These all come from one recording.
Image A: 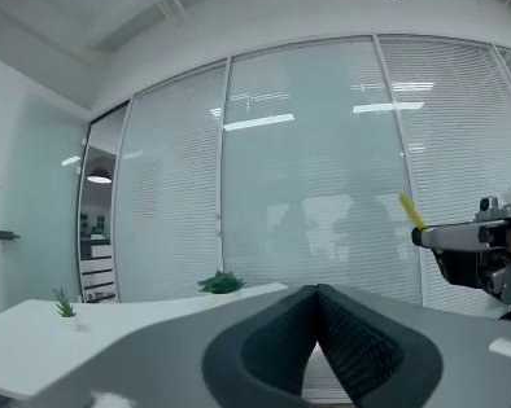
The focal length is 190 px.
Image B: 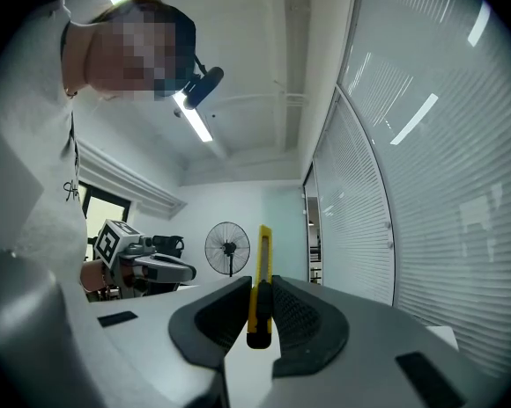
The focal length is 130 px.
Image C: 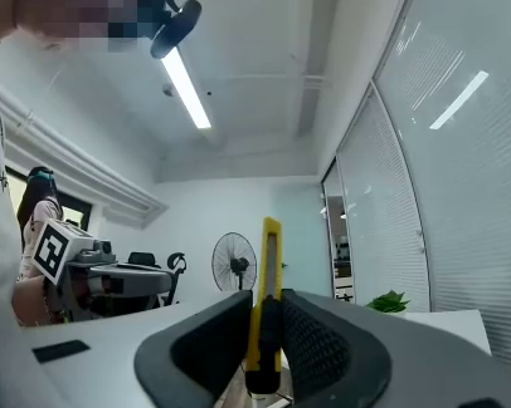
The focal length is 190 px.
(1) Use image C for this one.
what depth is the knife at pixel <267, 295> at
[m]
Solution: 0.102 m
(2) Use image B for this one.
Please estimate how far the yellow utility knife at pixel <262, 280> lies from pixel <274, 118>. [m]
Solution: 2.943 m
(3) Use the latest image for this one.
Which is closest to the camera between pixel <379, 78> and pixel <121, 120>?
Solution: pixel <379, 78>
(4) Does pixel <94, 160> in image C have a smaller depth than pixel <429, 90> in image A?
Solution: no
